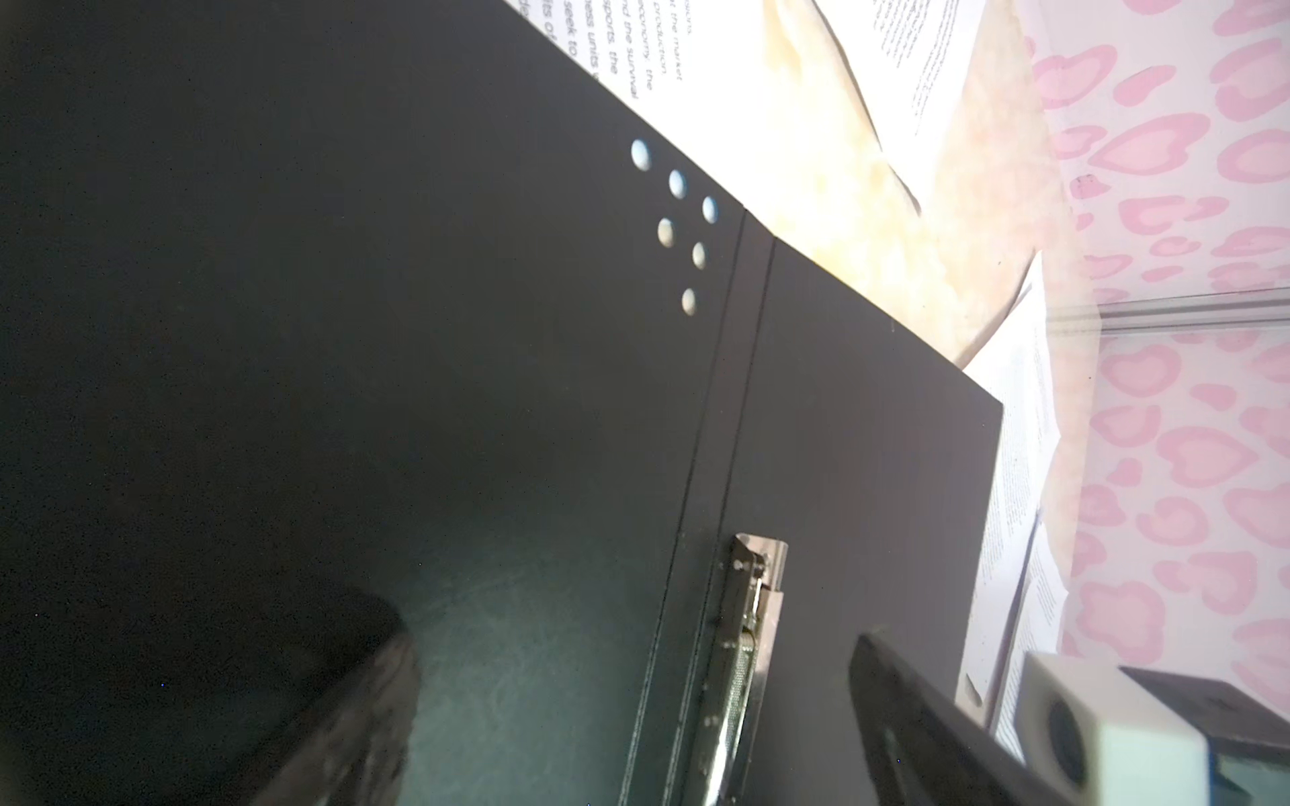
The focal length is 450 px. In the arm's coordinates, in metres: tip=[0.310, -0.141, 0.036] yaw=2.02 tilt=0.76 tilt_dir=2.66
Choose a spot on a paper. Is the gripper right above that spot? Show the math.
Paper: at (907, 43)
Where the gripper would land: (552, 606)
Error right in the picture: about 0.203 m
Error up in the picture: about 0.215 m
Picture right, in the arm's axes = (cos(yaw), sin(yaw)) = (cos(2.02), sin(2.02)) = (-0.434, 0.901)
Picture up, in the arm's axes = (-sin(yaw), cos(yaw)) = (-0.901, -0.434)
Move = error right * picture right + error up * picture up = 0.203 * (-0.434, 0.901) + 0.215 * (-0.901, -0.434) = (-0.282, 0.090) m
Goal = tip + move = (0.310, -0.141) + (-0.282, 0.090) = (0.028, -0.051) m
Distance to move = sqrt((-0.282)^2 + 0.090^2) = 0.296 m
Lined up (within 0.02 m)? 0.296 >= 0.02, so no
